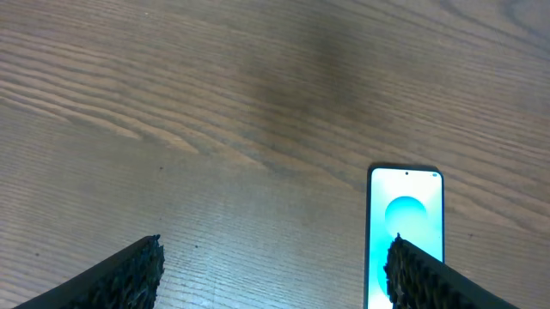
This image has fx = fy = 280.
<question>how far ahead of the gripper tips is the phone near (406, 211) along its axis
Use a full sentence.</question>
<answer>To be level with the phone near (406, 211), the gripper must still advance 15.4cm.</answer>
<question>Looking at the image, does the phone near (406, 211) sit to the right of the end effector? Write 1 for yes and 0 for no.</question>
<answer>1</answer>
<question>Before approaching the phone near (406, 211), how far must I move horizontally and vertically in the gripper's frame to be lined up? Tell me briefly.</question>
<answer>Move the gripper 12.9cm right and 10.0cm down.</answer>
